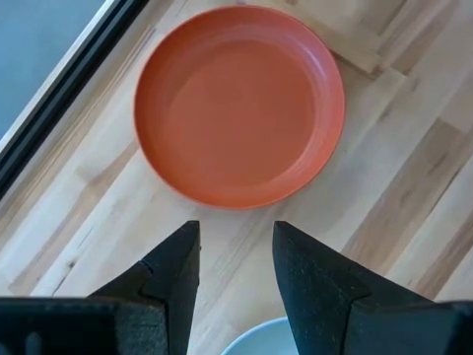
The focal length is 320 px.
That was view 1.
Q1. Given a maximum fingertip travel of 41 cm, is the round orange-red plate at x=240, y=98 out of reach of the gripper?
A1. no

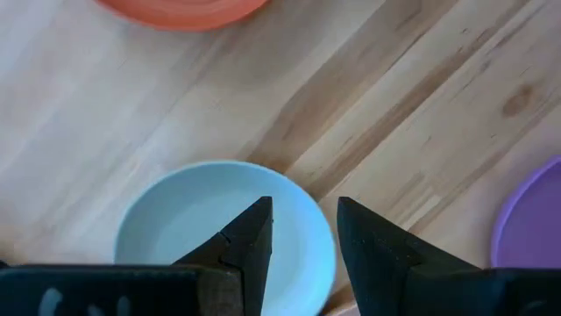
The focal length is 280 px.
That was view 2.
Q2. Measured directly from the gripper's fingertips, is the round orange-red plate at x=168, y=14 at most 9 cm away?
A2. no

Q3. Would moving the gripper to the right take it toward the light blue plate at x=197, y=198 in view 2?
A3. no

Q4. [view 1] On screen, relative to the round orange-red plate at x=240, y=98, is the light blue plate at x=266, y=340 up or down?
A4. down

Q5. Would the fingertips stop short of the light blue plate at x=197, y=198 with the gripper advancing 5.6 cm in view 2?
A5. yes

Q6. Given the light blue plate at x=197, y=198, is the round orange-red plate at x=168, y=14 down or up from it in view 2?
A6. up

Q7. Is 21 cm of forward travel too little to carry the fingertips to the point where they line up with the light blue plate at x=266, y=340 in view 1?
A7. no

